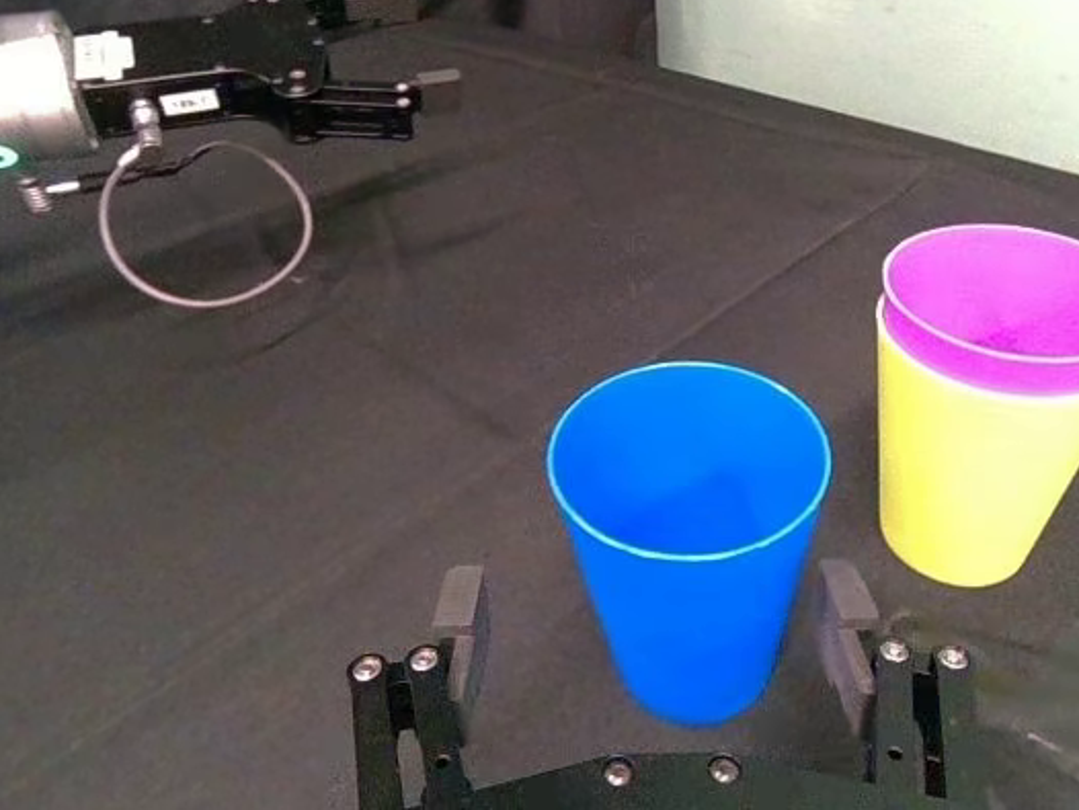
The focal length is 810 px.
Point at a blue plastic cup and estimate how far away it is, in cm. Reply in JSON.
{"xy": [688, 466], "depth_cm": 22.4}
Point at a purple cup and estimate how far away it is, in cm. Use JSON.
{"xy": [1012, 308], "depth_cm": 23.5}
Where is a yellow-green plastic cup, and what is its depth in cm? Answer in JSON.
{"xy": [981, 462], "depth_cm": 20.3}
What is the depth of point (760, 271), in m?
0.394
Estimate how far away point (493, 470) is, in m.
0.299
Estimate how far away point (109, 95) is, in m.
0.317
